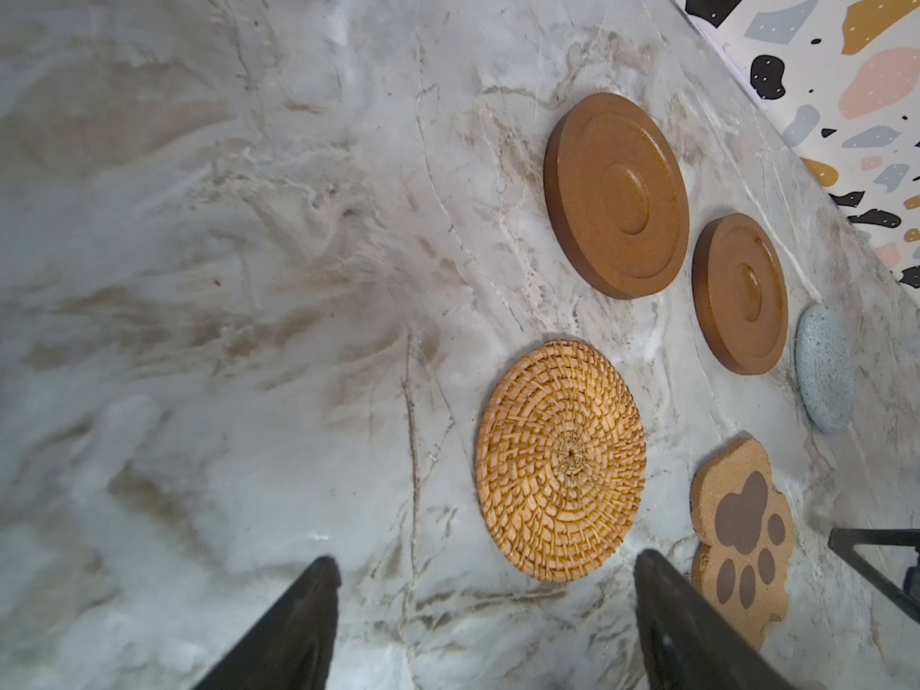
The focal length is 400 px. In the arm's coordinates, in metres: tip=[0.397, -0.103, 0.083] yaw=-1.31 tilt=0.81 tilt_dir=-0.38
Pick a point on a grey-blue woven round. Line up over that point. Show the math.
Grey-blue woven round: pixel (826, 371)
Where the gripper would land: (388, 513)
Error right in the image ~ 0.383 m
Error up in the image ~ 0.067 m
Image right, in the arm's axes = (cos(yaw), sin(yaw)) = (cos(-1.31), sin(-1.31)) = (0.258, -0.966)
Image up, in the arm's axes = (-sin(yaw), cos(yaw)) = (0.966, 0.258)
Move = error right * image right + error up * image up = 0.383 * (0.258, -0.966) + 0.067 * (0.966, 0.258) = (0.164, -0.353) m
Goal = tip + move = (0.397, -0.103) + (0.164, -0.353) = (0.561, -0.456) m
Length of the move = sqrt(0.164**2 + (-0.353)**2) = 0.389 m
Lined up before the move (within 0.02 m)? 0.389 >= 0.02, so no
